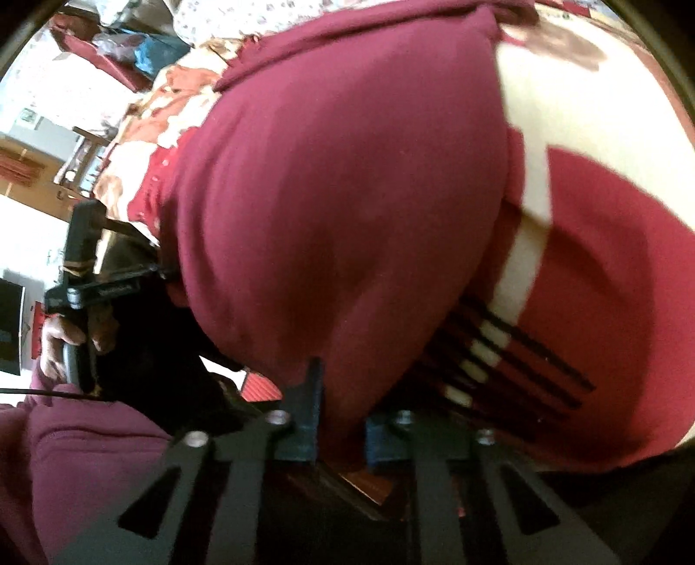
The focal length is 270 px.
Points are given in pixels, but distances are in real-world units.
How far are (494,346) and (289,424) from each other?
76 mm

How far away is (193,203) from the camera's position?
0.193 metres

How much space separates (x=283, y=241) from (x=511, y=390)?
120mm

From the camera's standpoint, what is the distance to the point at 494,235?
0.080 m

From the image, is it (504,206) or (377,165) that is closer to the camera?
(504,206)

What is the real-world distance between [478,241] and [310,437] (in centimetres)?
8.5

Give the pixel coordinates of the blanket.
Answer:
[608, 260]

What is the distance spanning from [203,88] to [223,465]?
26.66 inches

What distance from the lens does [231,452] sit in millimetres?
65

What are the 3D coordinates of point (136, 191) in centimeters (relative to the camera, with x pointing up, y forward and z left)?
(21.4, 40.1, 40.9)

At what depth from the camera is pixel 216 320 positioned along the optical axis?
178mm

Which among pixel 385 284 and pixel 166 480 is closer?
pixel 166 480

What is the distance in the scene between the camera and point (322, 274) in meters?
0.121

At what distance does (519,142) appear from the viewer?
0.242ft

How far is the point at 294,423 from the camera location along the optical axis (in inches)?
3.16

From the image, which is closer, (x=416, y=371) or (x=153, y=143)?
(x=416, y=371)

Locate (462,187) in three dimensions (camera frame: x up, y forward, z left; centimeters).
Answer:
(3.7, 7.9, -4.3)

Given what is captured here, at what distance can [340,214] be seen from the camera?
4.33 inches
